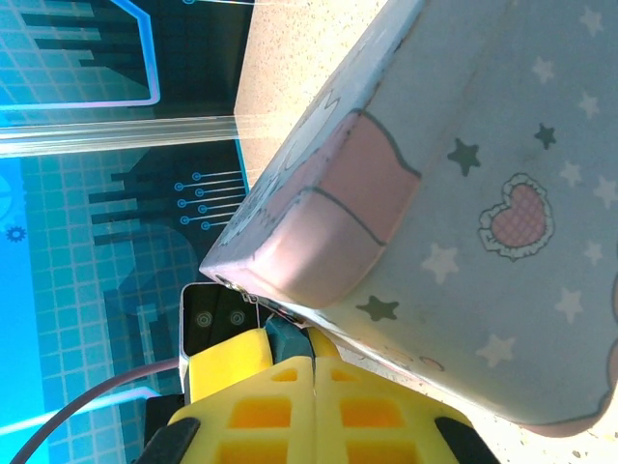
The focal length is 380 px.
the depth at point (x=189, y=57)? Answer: 0.629 m.
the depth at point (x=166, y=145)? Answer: 0.802 m.
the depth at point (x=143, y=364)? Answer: 0.693 m.
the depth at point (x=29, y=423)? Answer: 0.624 m.
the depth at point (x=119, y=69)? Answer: 0.617 m.
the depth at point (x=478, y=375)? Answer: 0.074 m.
